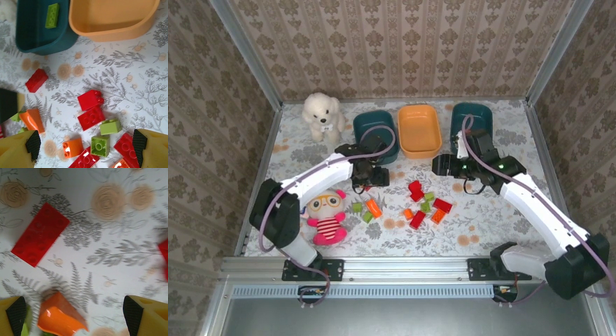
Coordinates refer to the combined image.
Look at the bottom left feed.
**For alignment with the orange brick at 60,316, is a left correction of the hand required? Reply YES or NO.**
YES

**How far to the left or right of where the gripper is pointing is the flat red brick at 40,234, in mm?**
35 millimeters to the left, more or less.

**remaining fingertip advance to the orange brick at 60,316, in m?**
Looks like 0.037 meters.

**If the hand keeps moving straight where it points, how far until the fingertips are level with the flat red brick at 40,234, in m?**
0.065 meters.

